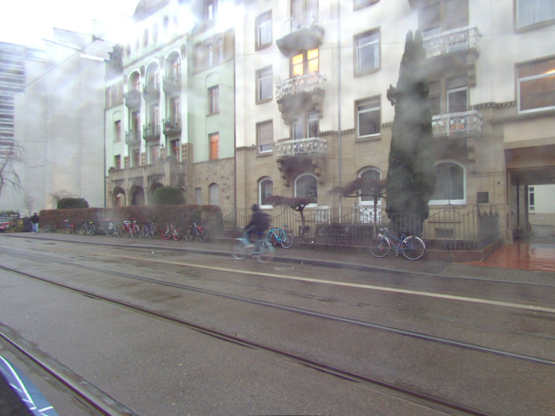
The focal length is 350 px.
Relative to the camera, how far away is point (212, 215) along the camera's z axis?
22.5 m

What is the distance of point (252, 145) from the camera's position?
2356 centimetres

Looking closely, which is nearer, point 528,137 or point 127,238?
point 528,137

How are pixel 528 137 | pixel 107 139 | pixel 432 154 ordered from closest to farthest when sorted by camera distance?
pixel 432 154
pixel 528 137
pixel 107 139

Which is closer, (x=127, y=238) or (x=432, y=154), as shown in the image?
(x=432, y=154)

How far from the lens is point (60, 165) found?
154 feet

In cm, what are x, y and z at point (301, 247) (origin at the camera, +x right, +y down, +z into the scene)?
(94, 148, 1330)

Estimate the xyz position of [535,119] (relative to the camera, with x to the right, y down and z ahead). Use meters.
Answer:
(10.16, -3.39, 13.21)

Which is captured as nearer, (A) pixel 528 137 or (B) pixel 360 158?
(A) pixel 528 137

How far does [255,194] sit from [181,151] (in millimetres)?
8111

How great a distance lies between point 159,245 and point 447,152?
13828 millimetres

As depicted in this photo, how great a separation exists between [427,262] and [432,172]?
2.90 m

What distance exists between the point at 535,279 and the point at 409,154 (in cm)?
505

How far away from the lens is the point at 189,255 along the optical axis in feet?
42.7

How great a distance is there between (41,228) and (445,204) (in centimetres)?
3124

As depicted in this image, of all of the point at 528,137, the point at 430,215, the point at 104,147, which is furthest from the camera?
the point at 104,147

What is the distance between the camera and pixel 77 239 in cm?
2296

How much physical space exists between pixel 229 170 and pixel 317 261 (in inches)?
618

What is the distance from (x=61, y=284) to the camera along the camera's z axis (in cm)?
771

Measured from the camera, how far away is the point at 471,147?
13.8 metres

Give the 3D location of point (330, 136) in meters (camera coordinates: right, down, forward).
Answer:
(2.95, -3.86, 19.14)

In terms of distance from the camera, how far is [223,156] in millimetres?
25285

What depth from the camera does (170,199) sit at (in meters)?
21.7
